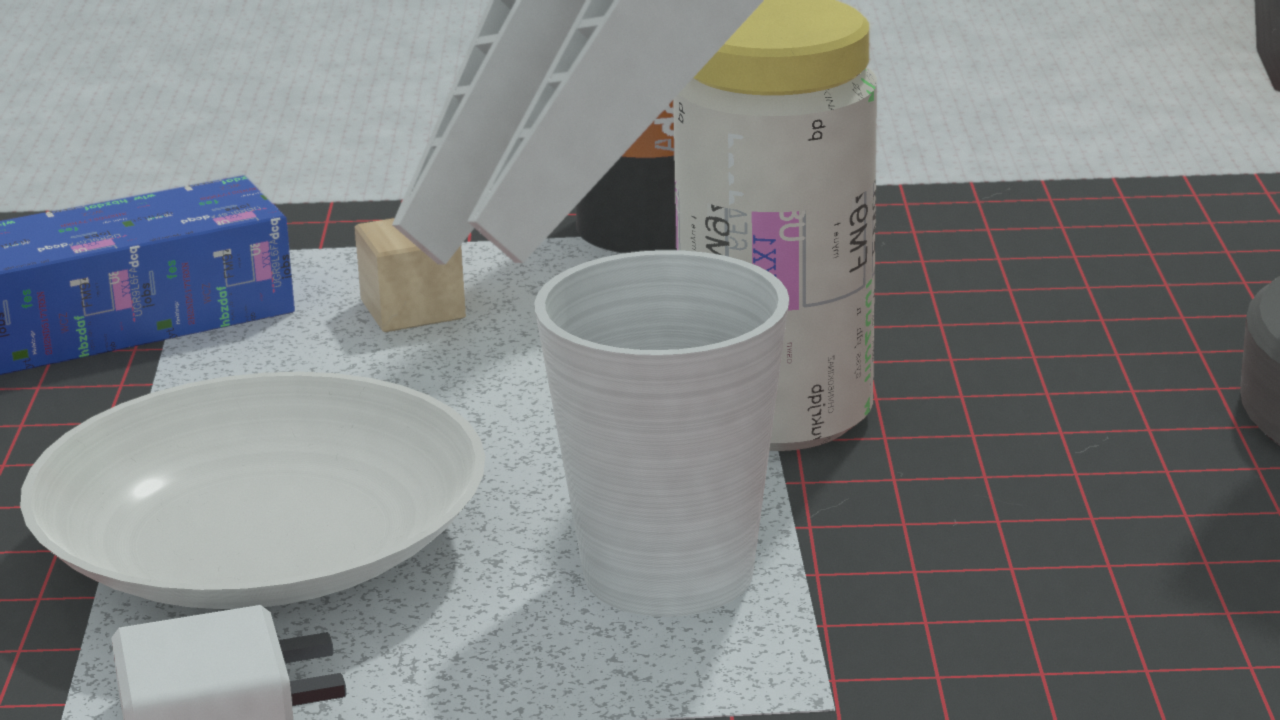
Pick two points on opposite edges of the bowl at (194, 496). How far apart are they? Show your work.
True span ≈ 13.7 cm
Endpoints: (23, 514), (483, 467)
Span in the image = √((483 - 23)² + (514 - 467)²) = 462 px
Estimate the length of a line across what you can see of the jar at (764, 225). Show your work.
True span ≈ 6.3 cm
Endpoints: (676, 225), (874, 225)
Span in the image = 874 - 676 = 198 px
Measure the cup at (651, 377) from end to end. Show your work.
True span ≈ 10.6 cm
Endpoints: (621, 609), (668, 250)
Span in the image = √((668 - 621)² + (609 - 250)²) = 362 px
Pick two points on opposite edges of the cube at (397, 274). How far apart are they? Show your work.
True span ≈ 3.9 cm
Endpoints: (359, 277), (462, 269)
Span in the image = √((462 - 359)² + (277 - 269)²) = 103 px
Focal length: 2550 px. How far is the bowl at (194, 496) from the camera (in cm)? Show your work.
Distance from the camera = focal length × true span / span in the image = 2550 × 13.7 / 462 = 75.6 cm
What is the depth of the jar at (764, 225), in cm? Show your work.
Distance from the camera = focal length × true span / span in the image = 2550 × 6.3 / 198 = 81.1 cm
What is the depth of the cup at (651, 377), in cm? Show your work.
Distance from the camera = focal length × true span / span in the image = 2550 × 10.6 / 362 = 74.7 cm
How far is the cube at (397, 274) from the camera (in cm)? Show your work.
Distance from the camera = focal length × true span / span in the image = 2550 × 3.9 / 103 = 96.6 cm
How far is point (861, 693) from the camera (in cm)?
70.1
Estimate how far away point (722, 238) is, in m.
0.798
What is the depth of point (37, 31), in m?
4.145
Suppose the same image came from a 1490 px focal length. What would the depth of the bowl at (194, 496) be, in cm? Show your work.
Distance from the camera = focal length × true span / span in the image = 1490 × 13.7 / 462 = 44.2 cm
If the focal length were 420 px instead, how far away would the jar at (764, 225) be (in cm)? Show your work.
Distance from the camera = focal length × true span / span in the image = 420 × 6.3 / 198 = 13.4 cm
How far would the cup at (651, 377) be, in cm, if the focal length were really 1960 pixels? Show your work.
Distance from the camera = focal length × true span / span in the image = 1960 × 10.6 / 362 = 57.4 cm
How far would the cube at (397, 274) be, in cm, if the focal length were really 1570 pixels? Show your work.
Distance from the camera = focal length × true span / span in the image = 1570 × 3.9 / 103 = 59.4 cm
